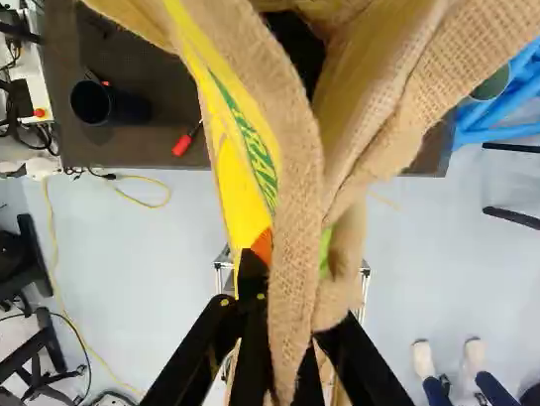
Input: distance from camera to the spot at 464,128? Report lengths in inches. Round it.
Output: 42 in
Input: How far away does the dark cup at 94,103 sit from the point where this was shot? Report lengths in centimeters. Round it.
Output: 53 cm
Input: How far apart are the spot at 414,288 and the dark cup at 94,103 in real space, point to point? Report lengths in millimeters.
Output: 1736 mm
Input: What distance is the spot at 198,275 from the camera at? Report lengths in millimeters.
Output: 1555 mm
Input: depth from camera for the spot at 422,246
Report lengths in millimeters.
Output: 1370 mm
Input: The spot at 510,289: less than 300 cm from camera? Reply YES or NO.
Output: YES
